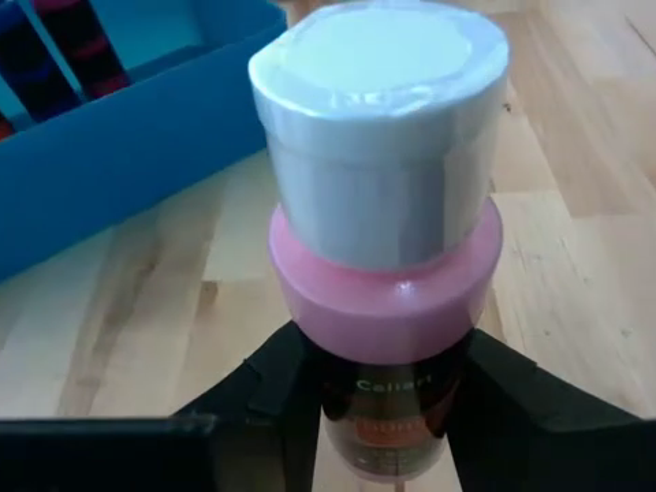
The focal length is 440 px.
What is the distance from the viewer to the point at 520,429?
0.202ft

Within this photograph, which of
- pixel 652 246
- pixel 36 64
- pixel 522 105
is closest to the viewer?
pixel 652 246

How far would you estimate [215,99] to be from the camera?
0.746 feet

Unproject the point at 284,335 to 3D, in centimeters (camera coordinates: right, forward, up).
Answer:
(-0.9, 8.8, -1.8)

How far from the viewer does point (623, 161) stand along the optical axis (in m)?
0.224

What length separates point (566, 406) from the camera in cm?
6.0

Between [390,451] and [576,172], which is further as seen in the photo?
[576,172]

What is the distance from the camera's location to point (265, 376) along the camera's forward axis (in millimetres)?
70

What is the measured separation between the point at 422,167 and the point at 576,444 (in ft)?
0.122

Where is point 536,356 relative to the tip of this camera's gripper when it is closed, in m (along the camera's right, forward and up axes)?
(0.067, 0.056, -0.022)

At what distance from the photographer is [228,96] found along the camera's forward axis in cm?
23.1

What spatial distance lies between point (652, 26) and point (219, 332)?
0.349m

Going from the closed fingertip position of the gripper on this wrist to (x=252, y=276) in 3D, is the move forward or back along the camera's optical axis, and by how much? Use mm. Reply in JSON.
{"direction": "forward", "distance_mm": 99}

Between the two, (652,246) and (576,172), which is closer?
(652,246)

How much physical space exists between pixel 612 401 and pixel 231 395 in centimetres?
14.7

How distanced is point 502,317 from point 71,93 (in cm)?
31.7

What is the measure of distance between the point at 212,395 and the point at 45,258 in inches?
8.34

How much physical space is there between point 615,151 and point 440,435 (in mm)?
212

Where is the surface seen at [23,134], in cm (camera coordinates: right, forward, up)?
(-12.8, 18.7, 4.7)

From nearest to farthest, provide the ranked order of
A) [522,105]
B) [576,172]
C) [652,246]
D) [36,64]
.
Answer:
1. [652,246]
2. [576,172]
3. [522,105]
4. [36,64]

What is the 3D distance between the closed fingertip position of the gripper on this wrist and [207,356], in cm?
10.1

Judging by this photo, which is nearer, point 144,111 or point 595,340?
point 595,340

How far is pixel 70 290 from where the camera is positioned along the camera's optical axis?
0.217 metres

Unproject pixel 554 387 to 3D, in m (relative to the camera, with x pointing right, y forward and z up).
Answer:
(0.035, 0.066, -0.022)

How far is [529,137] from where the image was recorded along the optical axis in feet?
0.803

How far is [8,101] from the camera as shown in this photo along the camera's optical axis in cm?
32.2

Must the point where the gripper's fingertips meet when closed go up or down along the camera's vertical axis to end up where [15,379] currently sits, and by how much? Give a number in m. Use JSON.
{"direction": "down", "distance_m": 0.037}
